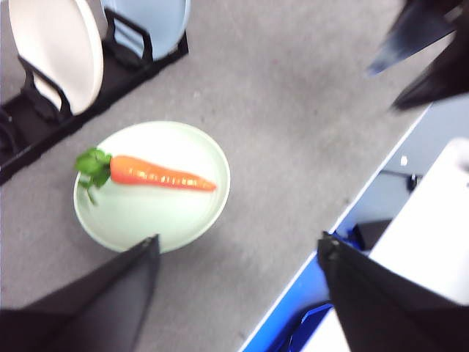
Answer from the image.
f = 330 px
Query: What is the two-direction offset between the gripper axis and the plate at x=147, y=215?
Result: Aligning the claw with the plate at x=147, y=215 in the gripper's own frame takes 12.1 cm left and 13.0 cm down.
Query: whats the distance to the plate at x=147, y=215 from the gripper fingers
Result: The fingertips are 32.8 cm from the plate at x=147, y=215.
